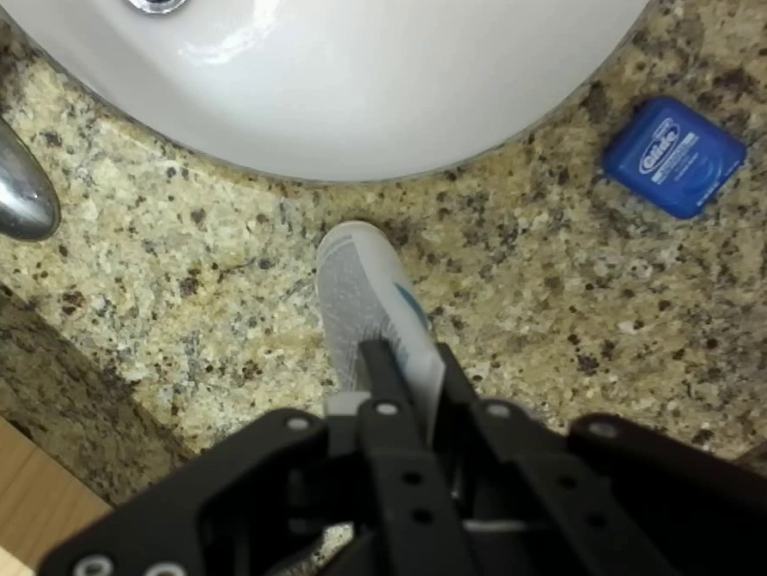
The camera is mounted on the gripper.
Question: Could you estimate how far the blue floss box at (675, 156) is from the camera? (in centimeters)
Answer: 28.4 centimeters, roughly.

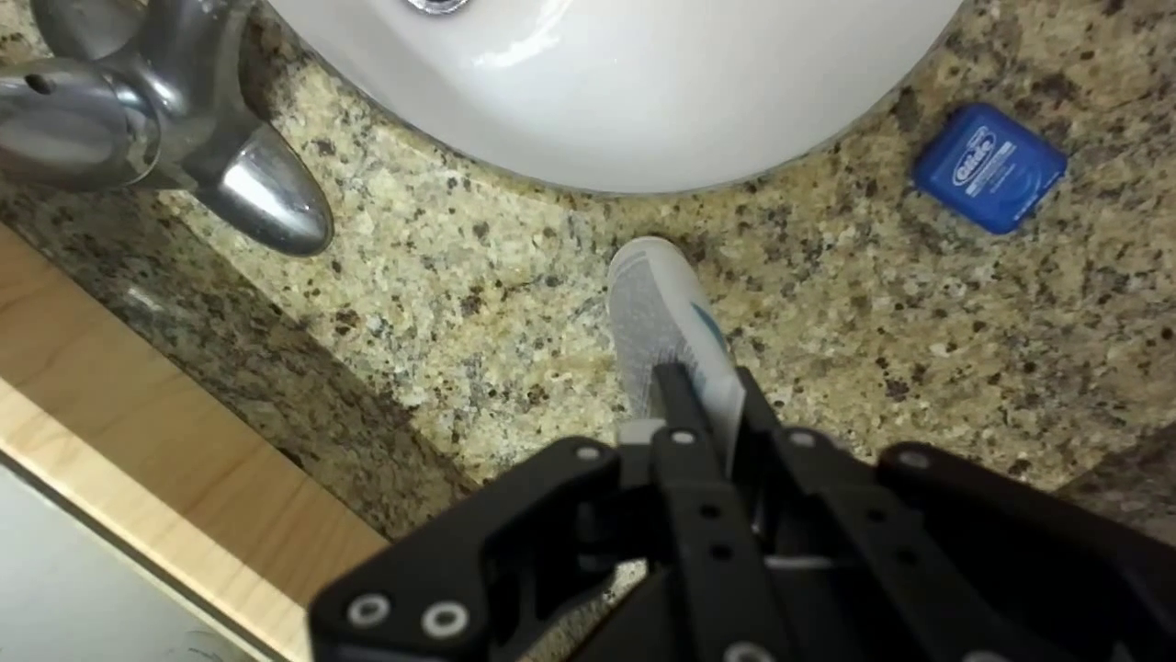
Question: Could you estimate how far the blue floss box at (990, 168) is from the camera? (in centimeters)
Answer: 28.5 centimeters, roughly.

